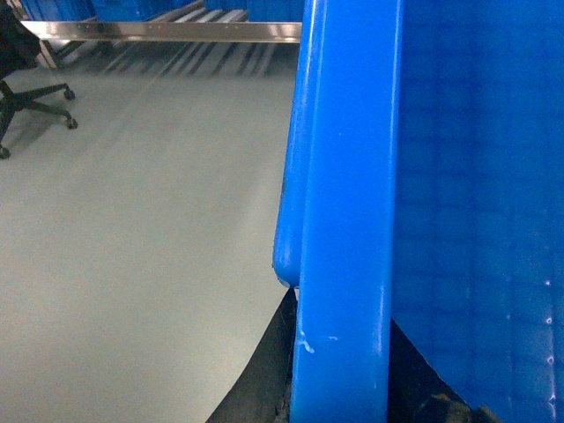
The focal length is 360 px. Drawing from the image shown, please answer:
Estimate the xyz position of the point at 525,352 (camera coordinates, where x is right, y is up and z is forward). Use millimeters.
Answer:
(128, -73, 192)

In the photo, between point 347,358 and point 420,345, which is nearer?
point 347,358

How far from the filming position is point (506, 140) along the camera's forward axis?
8.50 inches

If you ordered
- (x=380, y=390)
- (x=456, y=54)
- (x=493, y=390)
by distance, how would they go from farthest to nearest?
1. (x=456, y=54)
2. (x=493, y=390)
3. (x=380, y=390)

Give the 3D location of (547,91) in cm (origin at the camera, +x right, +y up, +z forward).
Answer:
(16.1, 8.0, 22.2)

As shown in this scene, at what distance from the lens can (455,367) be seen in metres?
0.193

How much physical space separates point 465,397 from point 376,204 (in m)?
0.178

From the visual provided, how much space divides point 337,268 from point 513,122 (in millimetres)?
213

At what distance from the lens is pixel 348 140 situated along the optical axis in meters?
0.066

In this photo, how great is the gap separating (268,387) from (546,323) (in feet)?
0.648

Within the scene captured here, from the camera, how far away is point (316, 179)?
0.214ft

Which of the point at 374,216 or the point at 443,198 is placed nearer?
the point at 374,216

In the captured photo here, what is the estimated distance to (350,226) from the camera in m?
0.064

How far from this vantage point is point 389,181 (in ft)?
0.212

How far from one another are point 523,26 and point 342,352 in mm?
267

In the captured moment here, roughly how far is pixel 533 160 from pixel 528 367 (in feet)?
0.389

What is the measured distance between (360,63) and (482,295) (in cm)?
17.9

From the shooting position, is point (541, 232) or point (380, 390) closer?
point (380, 390)

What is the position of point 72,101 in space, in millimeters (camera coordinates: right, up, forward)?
(-1242, 663, 1997)

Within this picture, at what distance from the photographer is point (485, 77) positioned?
23.1 cm

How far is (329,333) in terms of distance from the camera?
0.062 meters

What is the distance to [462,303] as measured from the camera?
201 mm

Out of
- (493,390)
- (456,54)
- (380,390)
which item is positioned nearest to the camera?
(380,390)
